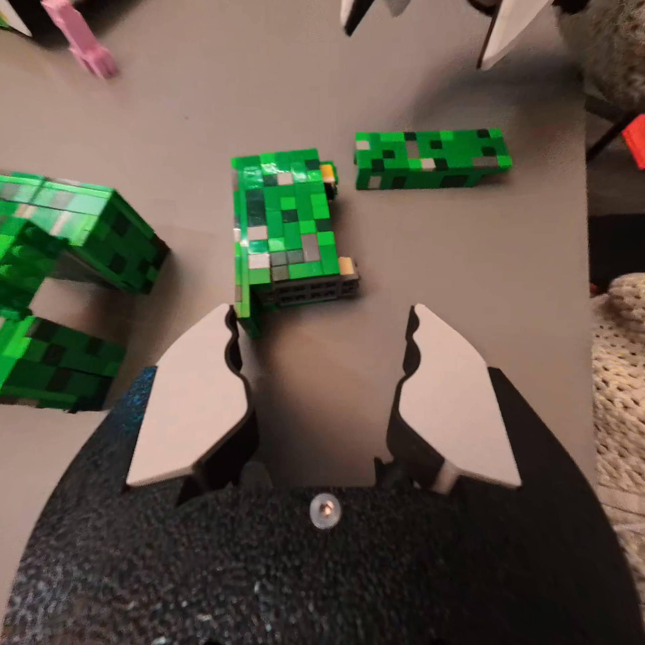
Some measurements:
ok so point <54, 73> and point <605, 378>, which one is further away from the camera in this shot I'd go with point <54, 73>.
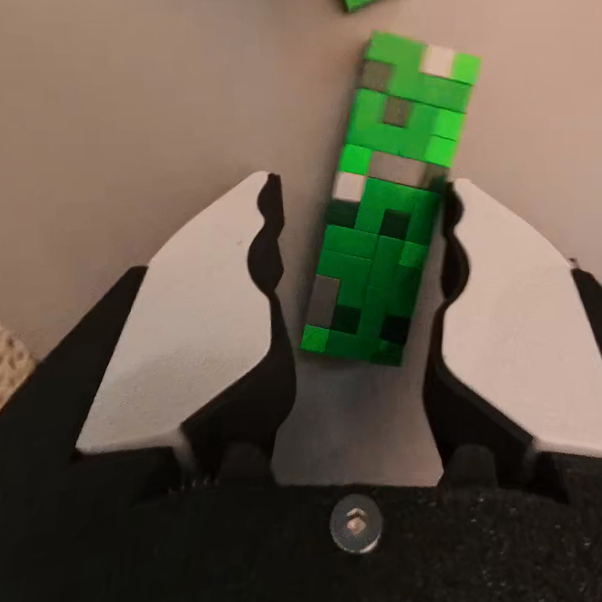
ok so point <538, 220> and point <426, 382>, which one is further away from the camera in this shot I'd go with point <538, 220>.
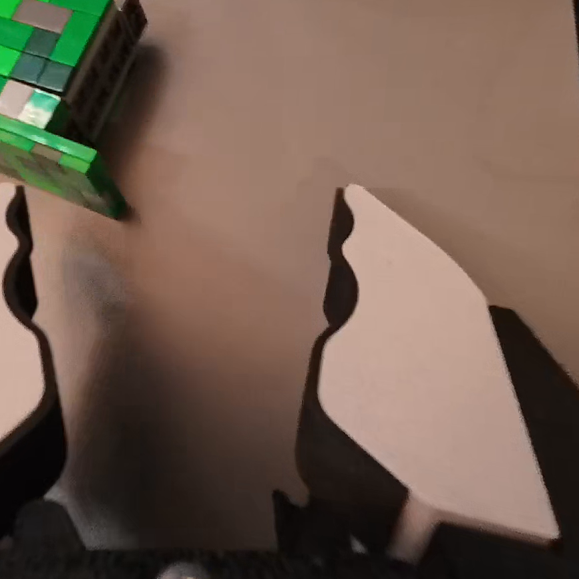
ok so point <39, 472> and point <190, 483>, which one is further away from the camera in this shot I'd go with point <190, 483>.
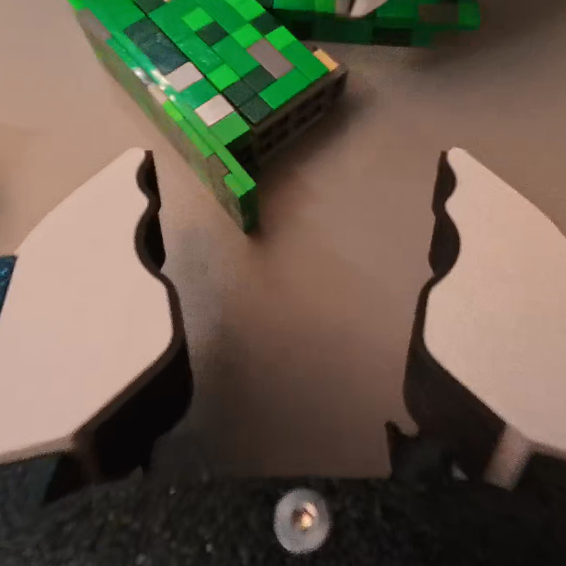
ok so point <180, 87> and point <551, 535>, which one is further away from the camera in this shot I'd go with point <180, 87>.
